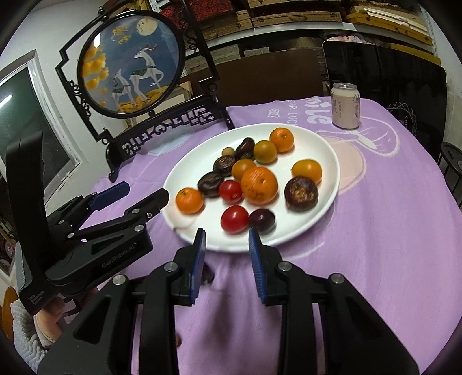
1. Is the mandarin @ (190,200)'s width bigger than 0.08 m?
a) No
b) Yes
a)
2. How much distance lies between the red tomato @ (234,219) and the small dark plum @ (262,221), point to point? Use metres.
0.029 m
3. is the red tomato @ (234,219) thinner than 0.017 m across
a) Yes
b) No
b)
4. the small dark fruit @ (208,274) vs the mandarin @ (190,200), which is further away
a) the mandarin
b) the small dark fruit
a)
5. I'd like to know which is nearer the camera: the small dark plum @ (262,221) or the dark passion fruit @ (210,183).
a) the dark passion fruit
b) the small dark plum
b)
6. Find the depth of the white plate @ (185,173).
a) 0.302 m
b) 0.151 m
a)
